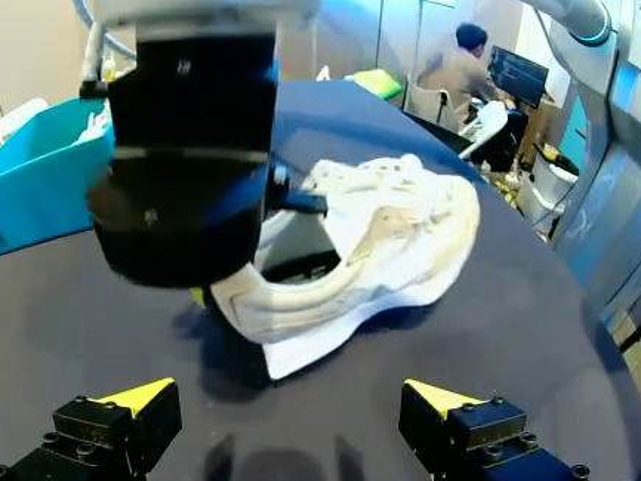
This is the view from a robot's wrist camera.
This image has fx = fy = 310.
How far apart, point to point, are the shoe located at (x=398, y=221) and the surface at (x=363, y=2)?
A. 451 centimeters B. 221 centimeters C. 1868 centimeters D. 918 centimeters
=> B
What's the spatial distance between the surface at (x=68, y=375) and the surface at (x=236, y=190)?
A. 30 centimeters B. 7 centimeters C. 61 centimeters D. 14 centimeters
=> A
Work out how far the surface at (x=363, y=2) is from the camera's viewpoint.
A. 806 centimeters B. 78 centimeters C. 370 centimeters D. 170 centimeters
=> D
